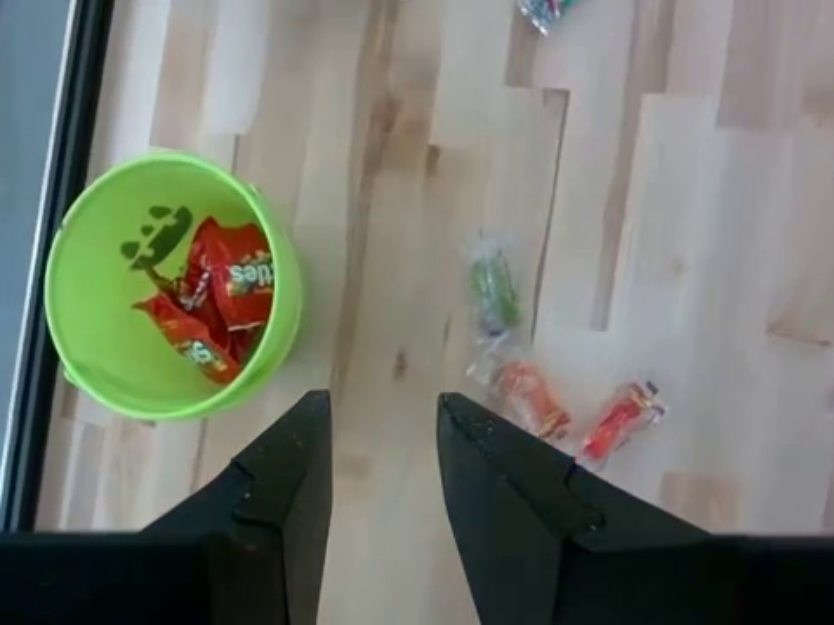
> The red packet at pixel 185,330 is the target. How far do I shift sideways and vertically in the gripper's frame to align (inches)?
left: 4.0 in / down: 2.7 in
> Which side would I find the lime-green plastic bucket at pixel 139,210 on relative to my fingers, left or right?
left
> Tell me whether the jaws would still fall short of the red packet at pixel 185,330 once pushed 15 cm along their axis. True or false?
true
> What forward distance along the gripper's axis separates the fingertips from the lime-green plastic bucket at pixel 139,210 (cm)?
~26.2 cm
